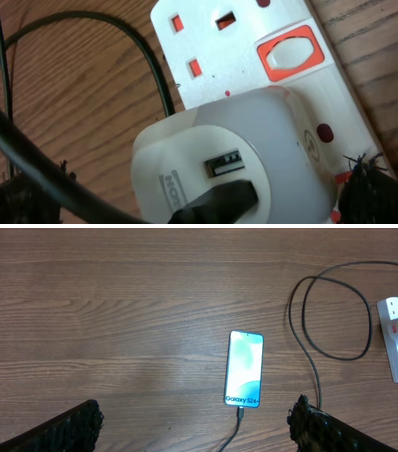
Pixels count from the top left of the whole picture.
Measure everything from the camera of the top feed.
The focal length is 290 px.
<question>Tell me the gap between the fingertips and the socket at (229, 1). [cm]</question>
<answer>6.9 centimeters</answer>
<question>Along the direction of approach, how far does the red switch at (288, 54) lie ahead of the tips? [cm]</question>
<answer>3.1 centimeters</answer>
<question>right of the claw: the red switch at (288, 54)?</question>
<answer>yes</answer>
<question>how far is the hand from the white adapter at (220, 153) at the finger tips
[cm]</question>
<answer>1.5 centimeters</answer>
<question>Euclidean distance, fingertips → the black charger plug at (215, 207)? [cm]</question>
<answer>2.6 centimeters</answer>
